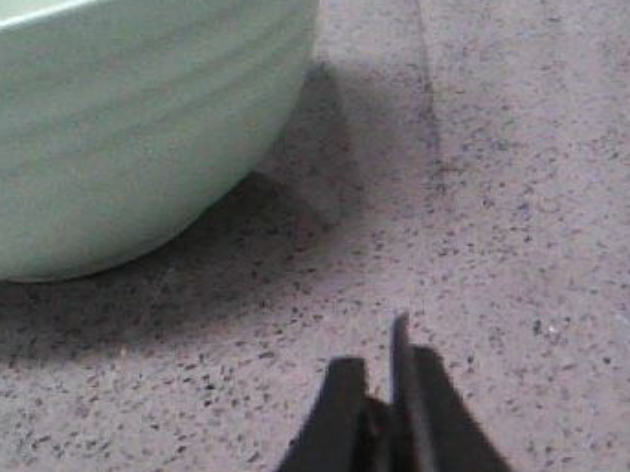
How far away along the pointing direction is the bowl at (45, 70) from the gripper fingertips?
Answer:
9.8 centimeters
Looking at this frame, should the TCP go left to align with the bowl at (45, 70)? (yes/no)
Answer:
yes
